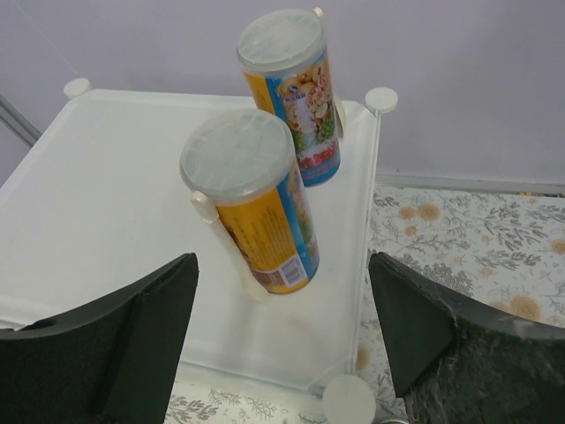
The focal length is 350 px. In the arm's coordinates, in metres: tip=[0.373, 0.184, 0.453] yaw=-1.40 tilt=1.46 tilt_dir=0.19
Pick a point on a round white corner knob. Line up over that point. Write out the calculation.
Round white corner knob: at (381, 101)
Spot straight below the gripper: (307, 338)
Gap right in the picture ≈ 0.089 m
Gap up in the picture ≈ 0.245 m
Picture right, in the arm's axes = (cos(yaw), sin(yaw)) = (cos(-1.40), sin(-1.40)) = (0.170, -0.985)
Picture up, in the arm's axes = (-sin(yaw), cos(yaw)) = (0.985, 0.170)
Move = gap right × picture right + gap up × picture up = 0.089 × (0.170, -0.985) + 0.245 × (0.985, 0.170) = (0.256, -0.046) m
Goal = tip + move = (0.373, 0.184) + (0.256, -0.046) = (0.629, 0.138) m
Distance to move = √(0.256² + (-0.046)²) = 0.260 m
Lined up to begin with (within 0.02 m)? 0.260 ≥ 0.02, so no
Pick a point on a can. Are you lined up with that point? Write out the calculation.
Can: at (281, 48)
Spot straight below the gripper: (307, 338)
Gap right in the picture ≈ -0.003 m
Gap up in the picture ≈ 0.157 m
Picture right, in the arm's axes = (cos(yaw), sin(yaw)) = (cos(-1.40), sin(-1.40)) = (0.170, -0.985)
Picture up, in the arm's axes = (-sin(yaw), cos(yaw)) = (0.985, 0.170)
Move = gap right × picture right + gap up × picture up = -0.003 × (0.170, -0.985) + 0.157 × (0.985, 0.170) = (0.154, 0.030) m
Goal = tip + move = (0.373, 0.184) + (0.154, 0.030) = (0.527, 0.214) m
Distance to move = √(0.154² + 0.030²) = 0.157 m
Lined up (within 0.02 m)? 0.157 ≥ 0.02, so no
